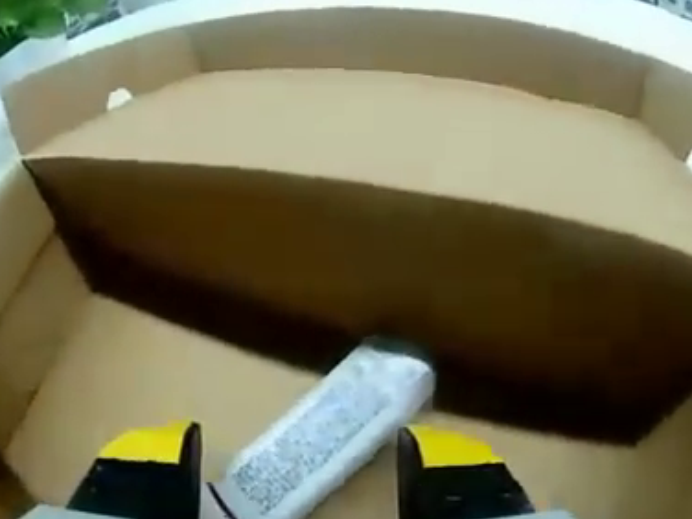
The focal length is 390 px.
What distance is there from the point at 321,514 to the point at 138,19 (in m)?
1.01

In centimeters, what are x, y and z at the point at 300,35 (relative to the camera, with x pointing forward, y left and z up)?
(20.1, 2.2, 13.2)

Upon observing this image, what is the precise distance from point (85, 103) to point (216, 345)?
146 mm

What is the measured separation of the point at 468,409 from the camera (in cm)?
13.3

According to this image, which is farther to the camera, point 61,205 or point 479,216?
point 61,205

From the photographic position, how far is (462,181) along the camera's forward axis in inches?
3.32

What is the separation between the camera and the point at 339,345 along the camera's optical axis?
0.15 m

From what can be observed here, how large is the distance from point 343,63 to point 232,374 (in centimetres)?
17.6

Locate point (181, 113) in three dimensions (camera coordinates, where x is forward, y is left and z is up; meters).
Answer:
(0.144, 0.068, 0.063)

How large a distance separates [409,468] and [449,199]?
0.07m

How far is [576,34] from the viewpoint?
5.93 inches

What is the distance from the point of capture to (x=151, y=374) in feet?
0.51

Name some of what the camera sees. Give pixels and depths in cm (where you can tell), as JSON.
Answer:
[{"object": "open brown cardboard shoe box", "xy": [403, 122], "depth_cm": 11.9}, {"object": "white soft packet", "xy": [330, 433]}]

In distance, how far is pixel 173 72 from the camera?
8.29 inches

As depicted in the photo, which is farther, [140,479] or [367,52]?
[367,52]

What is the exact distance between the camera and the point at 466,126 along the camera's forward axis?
118mm

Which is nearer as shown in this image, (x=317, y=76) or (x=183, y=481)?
(x=183, y=481)

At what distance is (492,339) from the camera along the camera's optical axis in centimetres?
11.2
